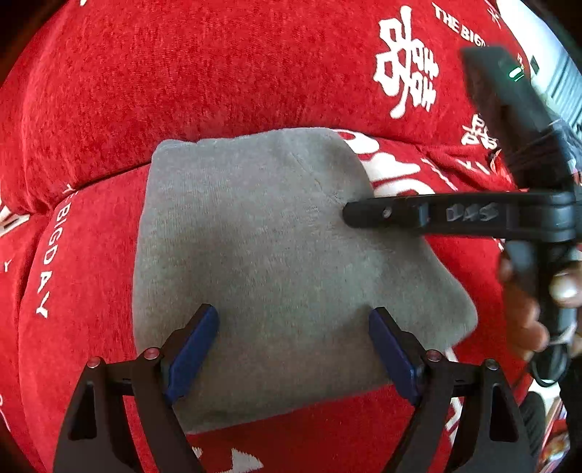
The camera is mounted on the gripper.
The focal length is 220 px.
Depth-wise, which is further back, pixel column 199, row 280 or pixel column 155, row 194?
pixel column 155, row 194
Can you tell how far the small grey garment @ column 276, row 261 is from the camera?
14.0 cm
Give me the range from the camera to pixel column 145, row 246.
13.2 cm
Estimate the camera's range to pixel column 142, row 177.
24.0 cm
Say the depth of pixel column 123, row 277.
15.8 cm
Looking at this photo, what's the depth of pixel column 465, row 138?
38.8 cm
